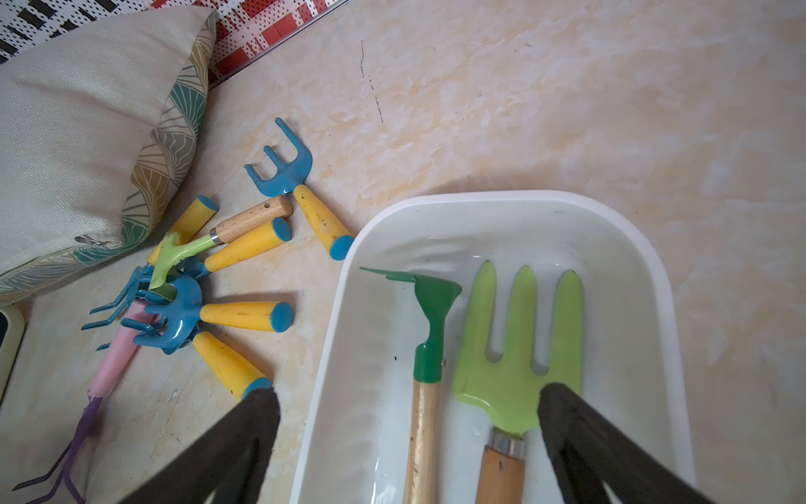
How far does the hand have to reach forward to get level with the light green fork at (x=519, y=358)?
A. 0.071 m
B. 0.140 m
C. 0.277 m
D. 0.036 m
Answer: A. 0.071 m
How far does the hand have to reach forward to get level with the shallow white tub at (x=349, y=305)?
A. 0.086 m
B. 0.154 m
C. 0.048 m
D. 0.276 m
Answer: A. 0.086 m
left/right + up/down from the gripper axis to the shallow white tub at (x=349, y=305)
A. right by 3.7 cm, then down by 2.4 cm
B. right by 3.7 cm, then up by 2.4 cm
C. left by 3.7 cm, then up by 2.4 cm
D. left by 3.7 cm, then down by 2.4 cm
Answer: D. left by 3.7 cm, then down by 2.4 cm
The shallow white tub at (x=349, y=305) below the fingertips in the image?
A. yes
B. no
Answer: B. no
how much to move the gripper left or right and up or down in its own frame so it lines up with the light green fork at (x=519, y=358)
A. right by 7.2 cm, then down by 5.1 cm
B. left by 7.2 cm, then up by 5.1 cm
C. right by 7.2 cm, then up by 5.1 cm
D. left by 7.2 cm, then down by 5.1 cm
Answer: A. right by 7.2 cm, then down by 5.1 cm
